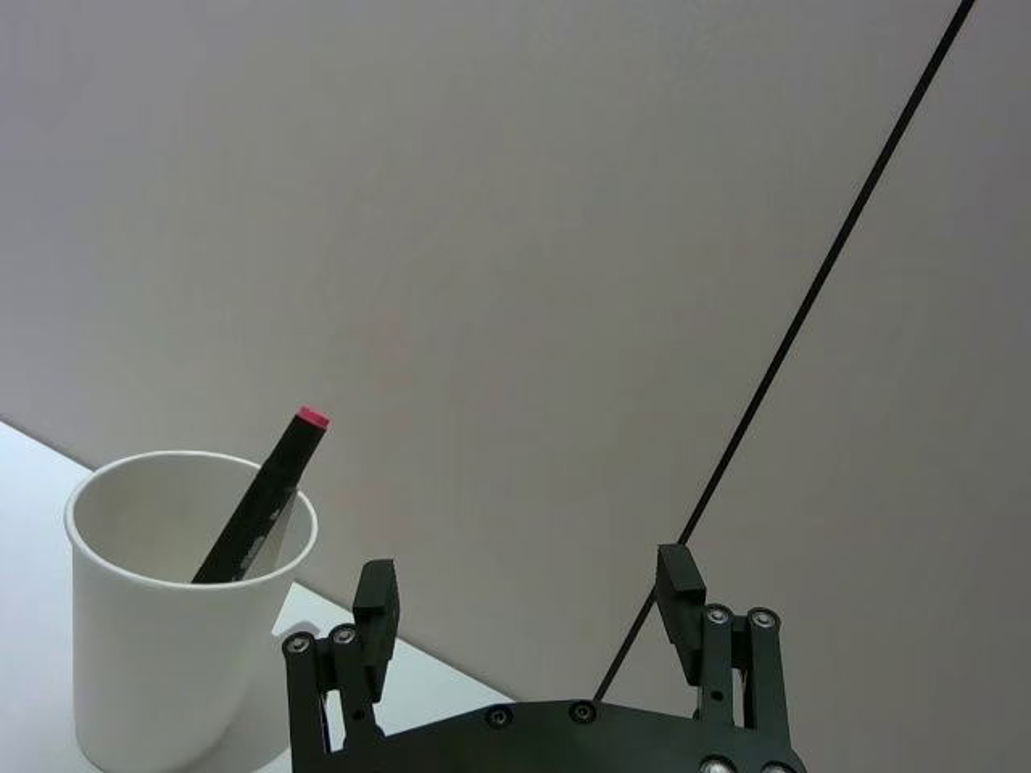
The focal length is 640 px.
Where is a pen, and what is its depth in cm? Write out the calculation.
Pixel: (266, 508)
Edges: (247, 491), (283, 513)
Span in the image = sqrt((283 - 247)^2 + (513 - 491)^2) = 42 px
Physical span: about 1.7 cm
Distance from the camera = focal length * physical span / span in the image = 640 * 1.7 / 42 = 25.9 cm
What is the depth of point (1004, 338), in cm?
23.9
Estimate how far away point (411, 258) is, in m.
0.31
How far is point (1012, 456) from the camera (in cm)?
24.9
